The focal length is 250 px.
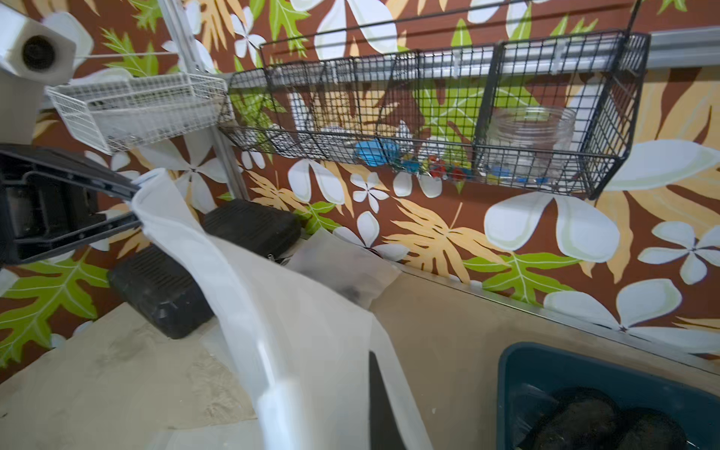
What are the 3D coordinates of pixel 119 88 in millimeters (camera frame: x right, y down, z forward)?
(-501, -264, 528)

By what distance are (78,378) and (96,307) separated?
196 millimetres

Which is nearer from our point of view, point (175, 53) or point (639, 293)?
point (639, 293)

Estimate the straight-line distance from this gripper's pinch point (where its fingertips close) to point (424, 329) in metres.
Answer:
0.40

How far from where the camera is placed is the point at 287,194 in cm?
74.1

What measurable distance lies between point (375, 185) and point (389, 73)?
218mm

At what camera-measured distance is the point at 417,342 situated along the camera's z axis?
43.9 centimetres

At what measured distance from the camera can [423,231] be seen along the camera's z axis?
1.820ft

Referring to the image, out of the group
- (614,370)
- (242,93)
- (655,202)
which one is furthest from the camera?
(242,93)

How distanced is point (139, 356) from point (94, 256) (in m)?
0.27

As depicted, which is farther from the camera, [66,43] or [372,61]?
[372,61]

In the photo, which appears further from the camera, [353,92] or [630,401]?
[353,92]

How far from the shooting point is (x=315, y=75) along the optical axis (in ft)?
1.54

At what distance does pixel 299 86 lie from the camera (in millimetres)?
529

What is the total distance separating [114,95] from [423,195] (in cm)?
66.7

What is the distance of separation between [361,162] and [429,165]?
0.337 ft

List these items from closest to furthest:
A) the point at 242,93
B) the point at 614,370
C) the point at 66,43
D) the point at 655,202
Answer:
the point at 66,43 → the point at 614,370 → the point at 655,202 → the point at 242,93

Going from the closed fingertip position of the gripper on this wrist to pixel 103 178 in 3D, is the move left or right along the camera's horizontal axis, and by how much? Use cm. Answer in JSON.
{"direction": "left", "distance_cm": 16.4}

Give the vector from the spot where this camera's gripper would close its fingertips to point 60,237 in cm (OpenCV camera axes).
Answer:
(-18.7, -4.3, 6.2)

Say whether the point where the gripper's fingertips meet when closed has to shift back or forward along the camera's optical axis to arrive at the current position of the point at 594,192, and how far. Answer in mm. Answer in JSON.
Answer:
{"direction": "forward", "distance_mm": 149}

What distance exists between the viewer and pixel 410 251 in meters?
0.60

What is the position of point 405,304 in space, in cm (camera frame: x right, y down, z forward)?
(9.6, 15.0, 50.6)

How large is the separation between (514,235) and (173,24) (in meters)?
0.86

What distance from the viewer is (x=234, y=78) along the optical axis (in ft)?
1.94

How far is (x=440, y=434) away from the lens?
333 millimetres

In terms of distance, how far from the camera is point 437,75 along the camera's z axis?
365 millimetres

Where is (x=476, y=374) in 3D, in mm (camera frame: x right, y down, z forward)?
(181, 215, 388)
